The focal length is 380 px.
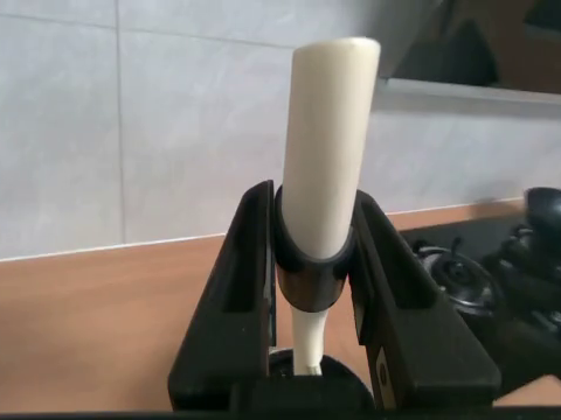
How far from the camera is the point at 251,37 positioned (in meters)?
0.621

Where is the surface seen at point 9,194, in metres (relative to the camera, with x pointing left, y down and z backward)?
(0.439, -0.026, -0.604)

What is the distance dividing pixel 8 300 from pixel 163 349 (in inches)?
9.73

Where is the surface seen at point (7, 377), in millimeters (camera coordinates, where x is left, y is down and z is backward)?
(351, 216, -473)

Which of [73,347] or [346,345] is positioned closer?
[73,347]

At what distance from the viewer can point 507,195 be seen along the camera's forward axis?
1235 millimetres

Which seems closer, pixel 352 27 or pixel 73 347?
pixel 73 347

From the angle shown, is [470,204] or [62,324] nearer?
[62,324]

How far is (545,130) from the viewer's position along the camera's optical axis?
3.467ft

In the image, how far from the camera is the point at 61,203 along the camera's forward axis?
2.139 ft

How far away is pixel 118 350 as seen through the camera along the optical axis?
1.776ft

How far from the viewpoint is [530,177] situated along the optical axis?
4.076 ft

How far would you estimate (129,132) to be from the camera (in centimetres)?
62.7

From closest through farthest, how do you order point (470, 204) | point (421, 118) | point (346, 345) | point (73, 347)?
point (73, 347) → point (346, 345) → point (421, 118) → point (470, 204)

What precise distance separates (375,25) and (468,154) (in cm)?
48.5

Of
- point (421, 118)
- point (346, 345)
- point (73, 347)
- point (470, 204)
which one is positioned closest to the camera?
point (73, 347)

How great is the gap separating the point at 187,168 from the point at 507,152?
2.966 ft

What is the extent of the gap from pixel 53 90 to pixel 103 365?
1.313ft

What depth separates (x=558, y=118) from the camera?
1015 millimetres

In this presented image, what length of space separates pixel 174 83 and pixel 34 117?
0.212m

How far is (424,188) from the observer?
1074 mm

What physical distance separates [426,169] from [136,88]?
76.1 cm

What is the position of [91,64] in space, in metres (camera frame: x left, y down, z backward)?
(0.273, -0.211, -0.543)
